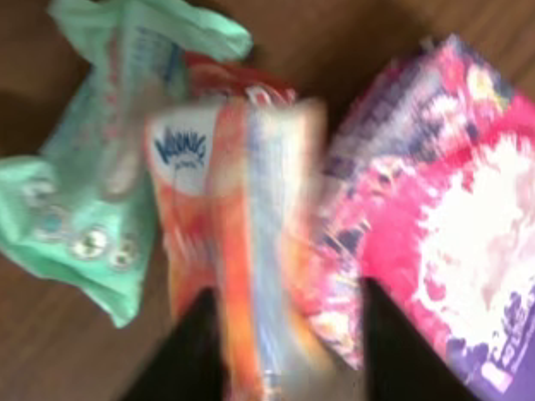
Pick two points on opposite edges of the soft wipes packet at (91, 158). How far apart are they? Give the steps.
Physical size ≈ 11.5 cm
Edge pixels: (24, 268), (186, 4)
Size in pixels = sqrt((186 - 24)^2 + (268 - 4)^2) = 310 px
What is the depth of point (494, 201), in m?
0.22
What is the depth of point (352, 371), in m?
0.25
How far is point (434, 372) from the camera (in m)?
0.07
